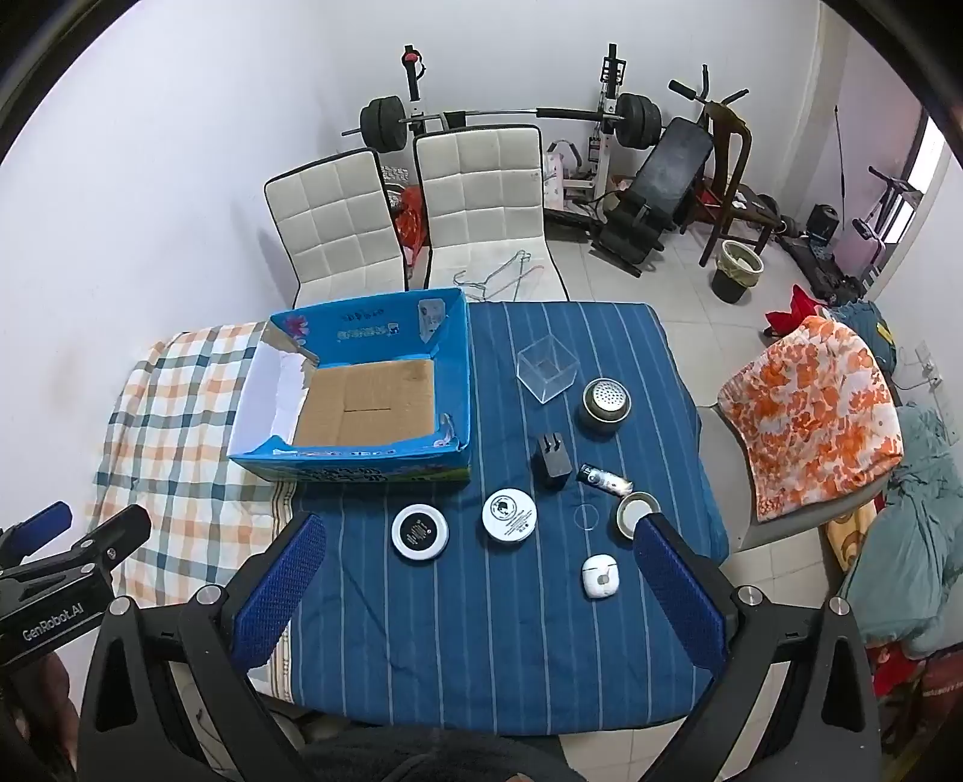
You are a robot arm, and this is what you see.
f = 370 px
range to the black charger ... 449 mm
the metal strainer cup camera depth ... 478 mm
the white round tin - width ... 67 mm
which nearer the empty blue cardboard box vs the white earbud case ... The white earbud case
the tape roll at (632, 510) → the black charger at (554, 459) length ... 124 mm
